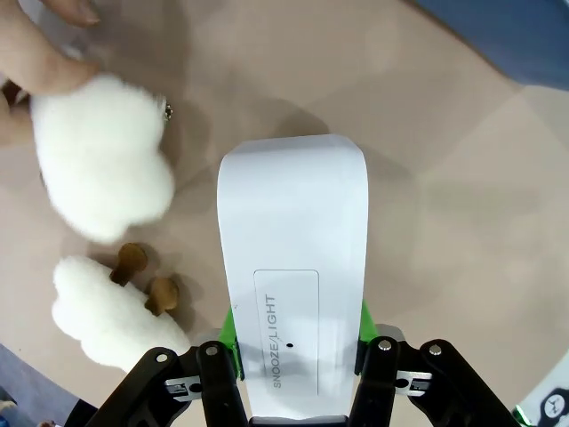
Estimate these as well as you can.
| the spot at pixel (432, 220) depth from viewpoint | 7.0 inches. |
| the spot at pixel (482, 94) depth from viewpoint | 5.9 inches. |
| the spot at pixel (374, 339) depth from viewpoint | 4.2 inches. |
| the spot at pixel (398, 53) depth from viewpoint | 5.7 inches. |
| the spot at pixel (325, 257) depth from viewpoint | 3.9 inches. |
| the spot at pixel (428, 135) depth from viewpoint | 6.3 inches. |
